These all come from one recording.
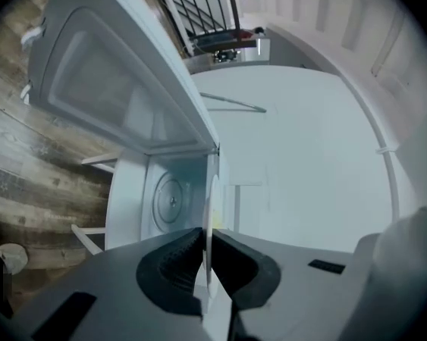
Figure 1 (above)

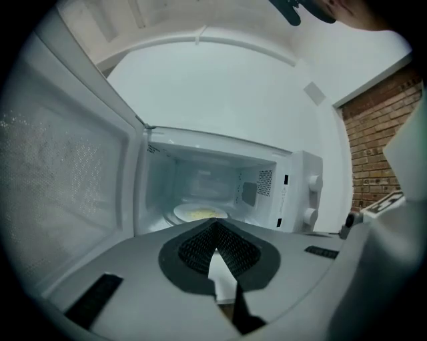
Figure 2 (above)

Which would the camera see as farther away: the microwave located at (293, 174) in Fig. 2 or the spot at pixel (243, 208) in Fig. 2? The spot at pixel (243, 208) in Fig. 2.
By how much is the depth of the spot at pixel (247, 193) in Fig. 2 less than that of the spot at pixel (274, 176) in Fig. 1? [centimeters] 27.9 cm.
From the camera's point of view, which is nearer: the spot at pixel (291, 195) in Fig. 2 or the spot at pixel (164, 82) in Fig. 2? The spot at pixel (291, 195) in Fig. 2.
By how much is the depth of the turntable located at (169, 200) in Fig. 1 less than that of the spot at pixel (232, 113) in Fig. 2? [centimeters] 16.3 cm.
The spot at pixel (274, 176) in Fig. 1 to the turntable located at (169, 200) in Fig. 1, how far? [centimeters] 54.6 cm.
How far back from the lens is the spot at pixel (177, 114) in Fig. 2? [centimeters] 55.2 cm.
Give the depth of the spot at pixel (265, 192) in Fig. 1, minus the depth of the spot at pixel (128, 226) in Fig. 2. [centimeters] 44.5 cm.
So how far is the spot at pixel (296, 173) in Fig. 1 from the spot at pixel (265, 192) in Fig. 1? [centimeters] 21.8 cm.
